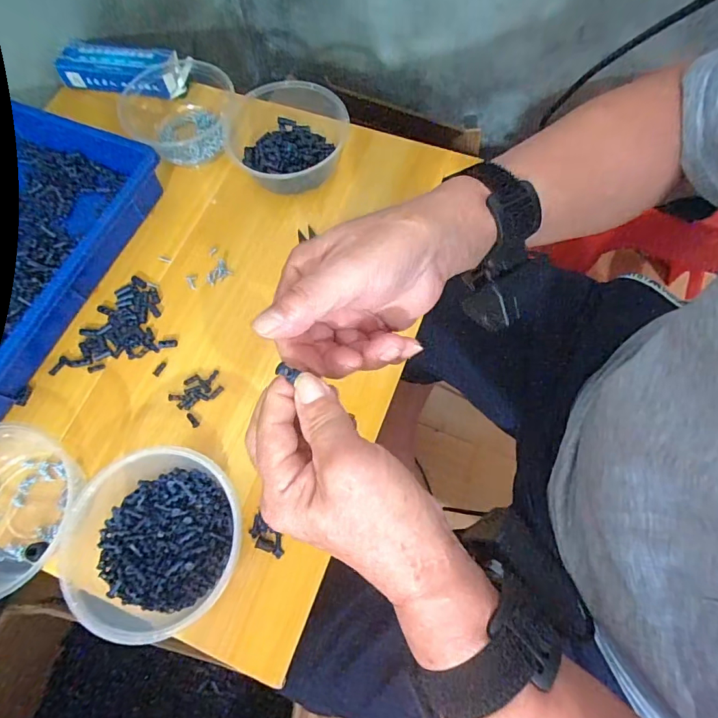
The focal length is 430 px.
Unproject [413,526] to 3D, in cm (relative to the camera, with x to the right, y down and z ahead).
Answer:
(2.6, 7.8, 20.2)

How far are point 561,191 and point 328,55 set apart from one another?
0.759m

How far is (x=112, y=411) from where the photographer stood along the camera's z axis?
441mm

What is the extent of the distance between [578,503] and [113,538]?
1.237ft

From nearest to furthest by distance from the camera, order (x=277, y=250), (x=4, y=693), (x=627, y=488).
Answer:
(x=627, y=488) → (x=277, y=250) → (x=4, y=693)

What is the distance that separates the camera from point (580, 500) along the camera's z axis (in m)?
0.298

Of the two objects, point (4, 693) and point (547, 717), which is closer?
point (547, 717)

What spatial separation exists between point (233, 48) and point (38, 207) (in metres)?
0.584

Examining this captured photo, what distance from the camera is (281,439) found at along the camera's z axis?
0.222m

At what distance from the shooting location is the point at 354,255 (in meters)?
0.223

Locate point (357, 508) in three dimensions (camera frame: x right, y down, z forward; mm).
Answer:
(-1, 68, 197)

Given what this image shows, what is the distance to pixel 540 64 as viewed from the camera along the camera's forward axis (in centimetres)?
73.9

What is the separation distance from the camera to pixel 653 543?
23.2 cm

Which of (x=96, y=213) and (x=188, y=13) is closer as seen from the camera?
(x=96, y=213)

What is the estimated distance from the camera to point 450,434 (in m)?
0.898

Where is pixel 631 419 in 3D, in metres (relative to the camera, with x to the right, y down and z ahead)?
(0.169, 0.038, 0.269)

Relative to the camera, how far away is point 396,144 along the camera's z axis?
538mm

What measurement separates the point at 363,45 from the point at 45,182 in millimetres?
600

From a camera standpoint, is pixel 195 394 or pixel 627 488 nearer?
pixel 627 488

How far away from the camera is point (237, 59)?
2.924 feet

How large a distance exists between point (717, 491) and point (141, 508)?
1.353 ft

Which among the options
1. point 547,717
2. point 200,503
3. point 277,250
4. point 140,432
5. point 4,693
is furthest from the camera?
point 4,693

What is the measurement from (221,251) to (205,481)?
0.253m
